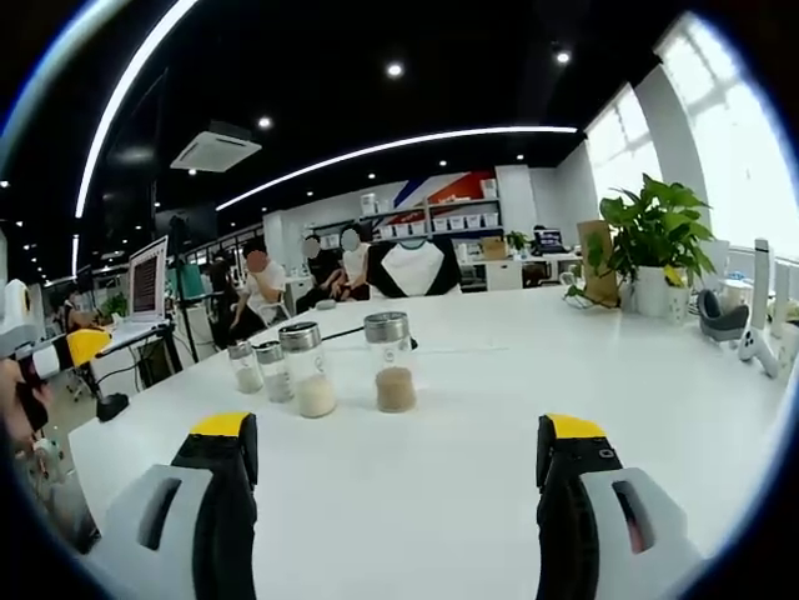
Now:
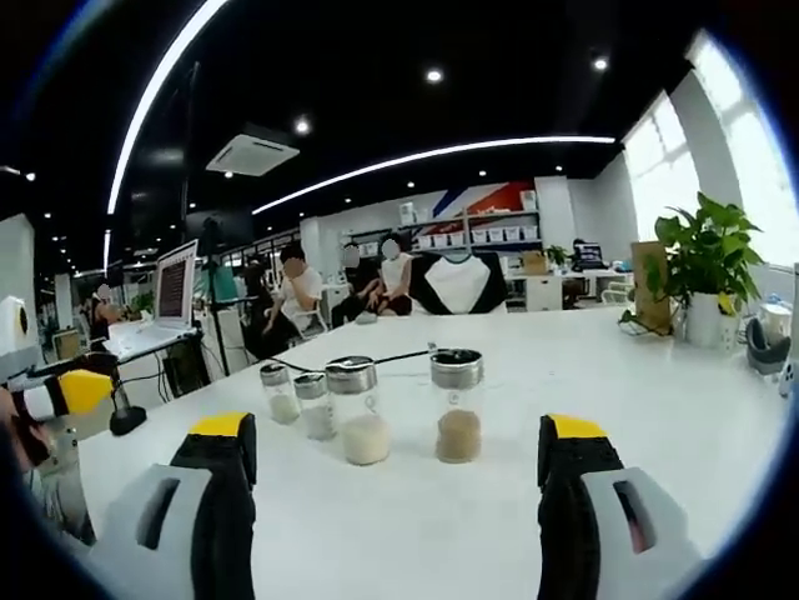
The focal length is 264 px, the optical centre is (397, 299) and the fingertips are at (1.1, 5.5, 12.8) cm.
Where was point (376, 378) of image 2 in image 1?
[320, 337]
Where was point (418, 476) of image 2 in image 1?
[361, 425]
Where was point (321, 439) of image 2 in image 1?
[281, 401]
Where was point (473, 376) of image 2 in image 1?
[398, 331]
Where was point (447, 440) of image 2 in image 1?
[383, 393]
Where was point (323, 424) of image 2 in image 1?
[281, 387]
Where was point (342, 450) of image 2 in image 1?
[298, 408]
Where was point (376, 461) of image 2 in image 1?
[325, 414]
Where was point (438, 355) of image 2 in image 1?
[371, 316]
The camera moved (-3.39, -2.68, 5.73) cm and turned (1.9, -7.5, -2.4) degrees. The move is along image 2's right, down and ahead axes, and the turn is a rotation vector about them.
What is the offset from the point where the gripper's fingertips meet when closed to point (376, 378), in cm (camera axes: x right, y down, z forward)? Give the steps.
In image 1: (320, 337)
Lens distortion: small
Corrected for the turn = (320, 337) rotated by (-1.9, 7.5, 2.4) degrees = (354, 342)
Shift in y = 342 - 378 = -36 px
Pixels from centre = 342 - 299 = 43 px
Depth = (focal length * move down - pixels from centre * move ahead) / shift = (264 * (-2.68) - 43 * 5.73) / (-36) = (-707.52 - 246.39) / (-36) = -953.91 / (-36) = 26.5 cm
Right of the camera ~ -2.2 cm
Down from the camera ~ 8.2 cm
Offset = (right, down, depth) - fingertips = (-2.2, 8.2, 26.5) - (1.1, 5.5, 12.8) = (-3.3, 2.7, 13.7) cm
Would closing now pinch that exact spot? no
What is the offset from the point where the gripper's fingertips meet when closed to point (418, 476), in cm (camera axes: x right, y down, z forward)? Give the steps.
In image 1: (361, 425)
Lens distortion: too large to triangulate
Depth by eye ~ 23.2 cm
Right of the camera ~ 2.3 cm
Down from the camera ~ 18.8 cm
Offset = (right, down, depth) - fingertips = (2.3, 18.8, 23.2) - (1.1, 5.5, 12.8) = (1.2, 13.3, 10.4) cm
Would closing now pinch that exact spot? no
